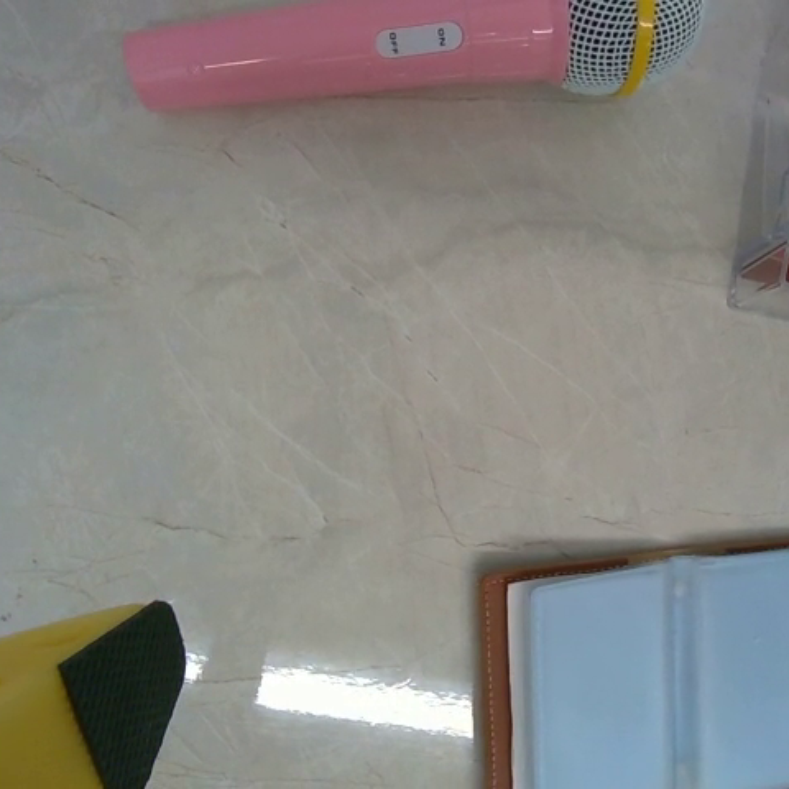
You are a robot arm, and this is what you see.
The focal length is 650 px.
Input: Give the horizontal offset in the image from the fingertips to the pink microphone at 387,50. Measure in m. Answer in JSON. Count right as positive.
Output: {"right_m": -0.032}
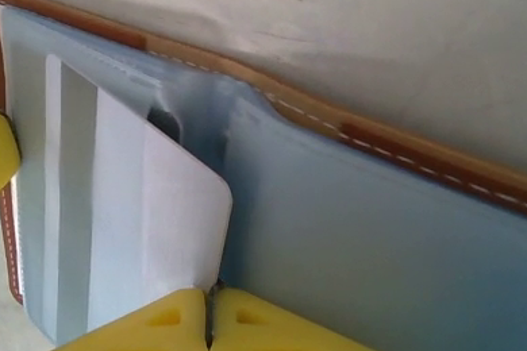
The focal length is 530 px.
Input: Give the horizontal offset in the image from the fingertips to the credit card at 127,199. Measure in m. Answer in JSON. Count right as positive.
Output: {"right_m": -0.015}
